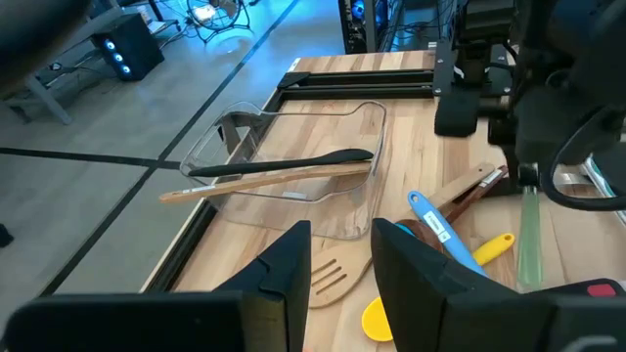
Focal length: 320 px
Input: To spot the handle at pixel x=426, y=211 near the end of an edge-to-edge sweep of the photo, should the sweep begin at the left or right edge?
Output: left
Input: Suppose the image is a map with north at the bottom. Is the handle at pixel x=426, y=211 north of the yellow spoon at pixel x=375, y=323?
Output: no
